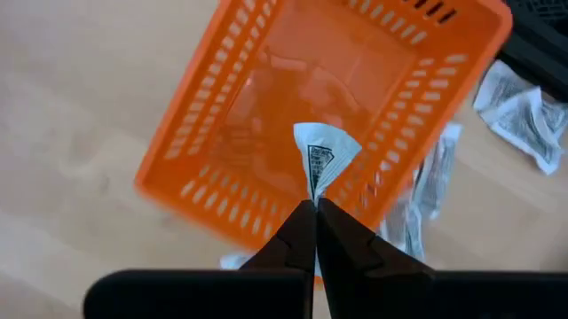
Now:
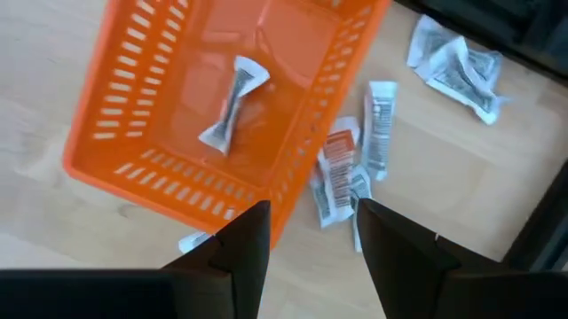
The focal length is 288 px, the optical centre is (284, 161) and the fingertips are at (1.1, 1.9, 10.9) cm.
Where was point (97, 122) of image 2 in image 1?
[170, 143]
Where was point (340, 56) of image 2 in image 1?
[422, 98]
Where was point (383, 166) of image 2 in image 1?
[438, 205]
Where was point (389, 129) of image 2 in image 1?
[448, 170]
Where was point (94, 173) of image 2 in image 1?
[159, 191]
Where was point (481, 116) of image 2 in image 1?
[541, 166]
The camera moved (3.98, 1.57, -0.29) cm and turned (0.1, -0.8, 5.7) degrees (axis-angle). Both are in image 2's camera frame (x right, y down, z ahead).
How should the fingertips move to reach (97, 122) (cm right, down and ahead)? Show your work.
Same point in image 1: (170, 143)
Lens distortion: small
Corrected for the turn = (170, 143) rotated by (-0.1, 0.8, -5.7) degrees = (173, 155)
Disparity in x = 173 - 97 = 76 px
Pixels from centre = 173 - 284 = -111 px
Depth = (focal length × move right - pixels from centre × move ahead) / disparity = (288 × 3.98 - (-111) × (-0.29)) / 76 = (1146.24 - 32.19) / 76 = 1114.05 / 76 = 14.7 cm
Right of the camera ≈ -9.7 cm
Down from the camera ≈ -2.0 cm
From the fingertips = (right, down, depth) - fingertips = (-9.7, -2.0, 14.7) - (1.1, 1.9, 10.9) = (-10.8, -3.9, 3.8) cm
Is that point where the fingertips would close? no
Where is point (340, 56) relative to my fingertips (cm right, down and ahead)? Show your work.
Same point in image 1: (422, 98)
Lens distortion: small
Corrected for the turn = (422, 98) rotated by (-0.1, 0.8, -5.7) degrees = (420, 84)
Disparity in x = 420 - 340 = 80 px
Pixels from centre = 420 - 284 = 136 px
Depth = (focal length × move right - pixels from centre × move ahead) / disparity = (288 × 3.98 - 136 × (-0.29)) / 80 = (1146.24 - (-39.44)) / 80 = 1185.68 / 80 = 14.8 cm
Right of the camera = (x - centre x) × depth / focal length = (340 - 284) × 14.8 / 288 = 2.9 cm
Down from the camera = (y - centre y) × depth / focal length = (56 - 161) × 14.8 / 288 = -5.4 cm
From the fingertips = (right, down, depth) - fingertips = (2.9, -5.4, 14.8) - (1.1, 1.9, 10.9) = (1.8, -7.3, 3.9) cm
Is that point where the fingertips would close? no
